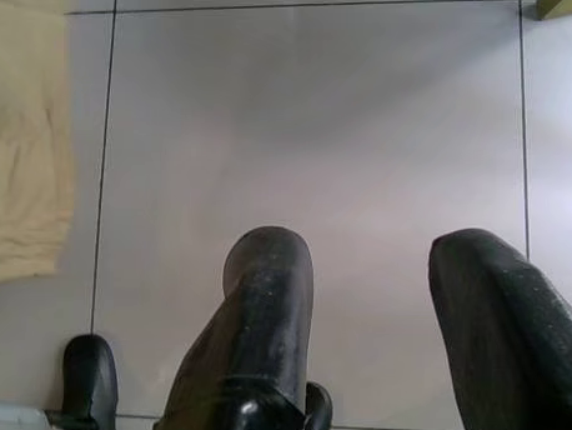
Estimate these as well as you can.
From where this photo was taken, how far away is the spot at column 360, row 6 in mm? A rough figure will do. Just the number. 670
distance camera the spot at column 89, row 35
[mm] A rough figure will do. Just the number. 686
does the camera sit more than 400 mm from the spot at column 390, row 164 Yep
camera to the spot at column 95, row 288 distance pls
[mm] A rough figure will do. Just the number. 651
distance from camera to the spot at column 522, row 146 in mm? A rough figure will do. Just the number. 643
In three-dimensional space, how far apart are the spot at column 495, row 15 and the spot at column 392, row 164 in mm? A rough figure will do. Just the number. 238
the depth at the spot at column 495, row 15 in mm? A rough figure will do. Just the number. 661
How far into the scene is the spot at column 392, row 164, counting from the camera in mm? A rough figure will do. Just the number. 643
